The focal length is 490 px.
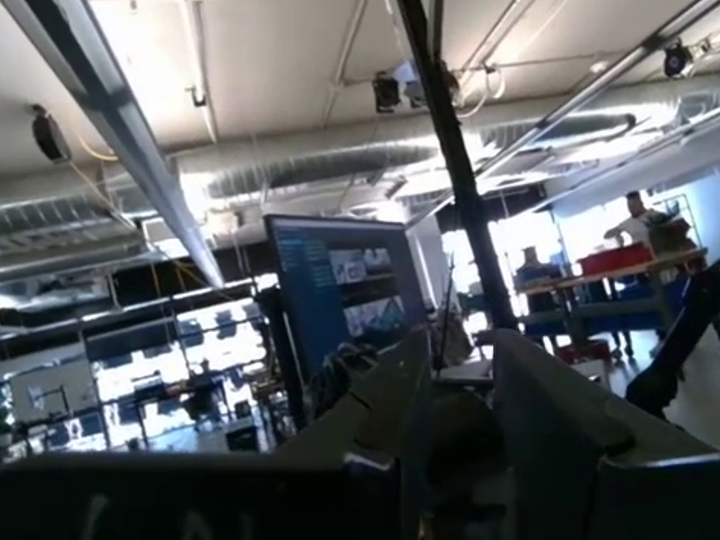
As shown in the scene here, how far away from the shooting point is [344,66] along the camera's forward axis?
3349mm

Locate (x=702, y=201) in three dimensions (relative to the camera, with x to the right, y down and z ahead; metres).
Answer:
(3.643, -0.734, 4.860)

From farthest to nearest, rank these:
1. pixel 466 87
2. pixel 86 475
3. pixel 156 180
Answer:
pixel 466 87, pixel 156 180, pixel 86 475

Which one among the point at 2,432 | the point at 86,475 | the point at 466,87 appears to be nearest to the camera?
the point at 86,475

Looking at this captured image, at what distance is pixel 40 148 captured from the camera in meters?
3.234

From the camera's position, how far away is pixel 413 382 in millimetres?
78

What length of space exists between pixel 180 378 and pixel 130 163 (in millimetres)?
2864

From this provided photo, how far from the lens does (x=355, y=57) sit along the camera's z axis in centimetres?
329.5

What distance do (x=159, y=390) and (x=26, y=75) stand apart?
2950mm

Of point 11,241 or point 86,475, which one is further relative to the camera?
point 11,241

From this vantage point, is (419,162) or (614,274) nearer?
(614,274)

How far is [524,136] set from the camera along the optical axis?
4.169m

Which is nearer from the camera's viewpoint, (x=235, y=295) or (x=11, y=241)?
(x=11, y=241)

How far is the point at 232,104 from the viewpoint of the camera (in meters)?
3.498

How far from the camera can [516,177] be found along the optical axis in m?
5.004

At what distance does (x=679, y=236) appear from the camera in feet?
11.013

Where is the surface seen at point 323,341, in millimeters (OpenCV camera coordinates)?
(-81, 165, 1152)

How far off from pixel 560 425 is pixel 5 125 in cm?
393.0

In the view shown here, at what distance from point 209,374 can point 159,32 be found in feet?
10.339

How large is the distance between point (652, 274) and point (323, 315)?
9.203 ft

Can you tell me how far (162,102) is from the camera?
10.889 ft

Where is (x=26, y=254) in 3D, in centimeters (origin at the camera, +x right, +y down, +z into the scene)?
(-277.9, -12.7, 441.1)

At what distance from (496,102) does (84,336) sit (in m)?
4.412
